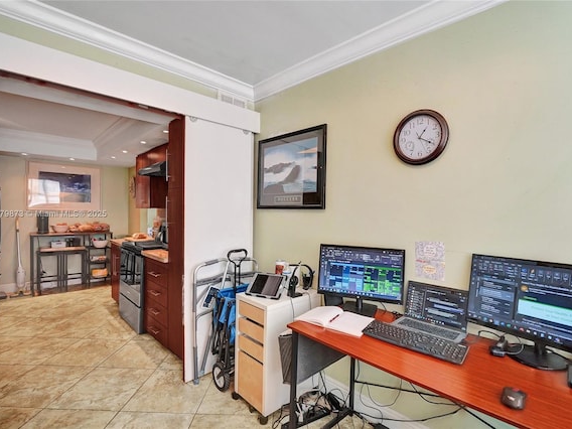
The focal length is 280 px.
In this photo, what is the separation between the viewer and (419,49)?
176 centimetres

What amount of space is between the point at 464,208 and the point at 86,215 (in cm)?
622

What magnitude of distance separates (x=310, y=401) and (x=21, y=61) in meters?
2.91

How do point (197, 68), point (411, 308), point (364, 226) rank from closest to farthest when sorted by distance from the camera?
point (411, 308) → point (364, 226) → point (197, 68)

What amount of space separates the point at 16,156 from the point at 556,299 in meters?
6.80

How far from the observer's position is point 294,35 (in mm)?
1999

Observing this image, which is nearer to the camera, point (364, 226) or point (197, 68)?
point (364, 226)

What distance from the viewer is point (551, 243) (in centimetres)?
130

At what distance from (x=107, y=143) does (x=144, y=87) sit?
8.50 ft

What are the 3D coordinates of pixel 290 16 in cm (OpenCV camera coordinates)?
(3, -126, 180)

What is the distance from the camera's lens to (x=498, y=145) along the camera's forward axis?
4.77ft

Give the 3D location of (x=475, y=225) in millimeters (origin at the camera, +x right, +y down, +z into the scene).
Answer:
(1060, 59, 1529)

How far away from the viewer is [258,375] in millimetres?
1959

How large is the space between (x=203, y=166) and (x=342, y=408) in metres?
2.18

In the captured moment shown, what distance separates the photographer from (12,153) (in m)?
4.62

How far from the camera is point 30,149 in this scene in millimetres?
4516

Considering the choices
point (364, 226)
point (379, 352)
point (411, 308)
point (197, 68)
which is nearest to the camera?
point (379, 352)

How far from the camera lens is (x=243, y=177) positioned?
2775 mm

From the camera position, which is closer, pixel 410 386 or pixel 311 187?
pixel 410 386

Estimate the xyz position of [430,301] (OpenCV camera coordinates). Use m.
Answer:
(0.85, 0.51, 1.62)

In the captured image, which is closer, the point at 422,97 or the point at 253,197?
the point at 422,97

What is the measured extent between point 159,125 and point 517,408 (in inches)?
127

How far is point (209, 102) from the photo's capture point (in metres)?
2.49
